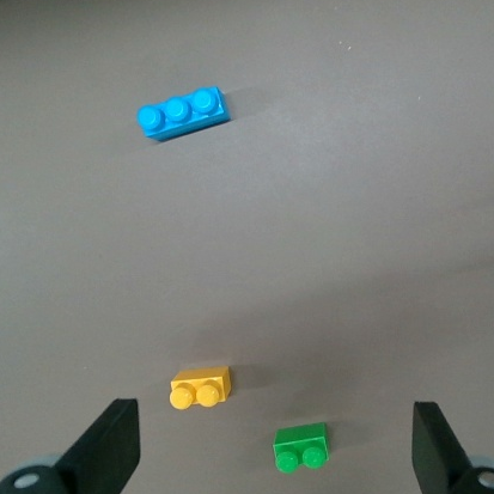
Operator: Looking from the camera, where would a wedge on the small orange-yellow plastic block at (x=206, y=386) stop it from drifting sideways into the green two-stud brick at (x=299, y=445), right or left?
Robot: right
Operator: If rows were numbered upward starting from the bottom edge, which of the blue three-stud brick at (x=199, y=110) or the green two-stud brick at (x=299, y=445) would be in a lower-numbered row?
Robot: the green two-stud brick
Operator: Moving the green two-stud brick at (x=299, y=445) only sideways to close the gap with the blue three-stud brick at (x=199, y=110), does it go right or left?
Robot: left
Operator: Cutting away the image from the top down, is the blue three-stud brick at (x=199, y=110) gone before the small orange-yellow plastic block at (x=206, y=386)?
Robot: yes
